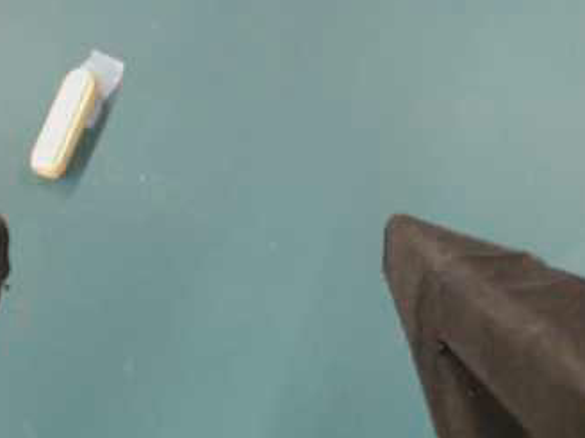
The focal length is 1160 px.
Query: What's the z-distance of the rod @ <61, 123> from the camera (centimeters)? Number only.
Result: 25.7
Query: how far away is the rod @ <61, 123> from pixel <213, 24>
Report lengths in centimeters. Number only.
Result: 4.6
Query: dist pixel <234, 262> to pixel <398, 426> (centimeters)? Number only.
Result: 5.1
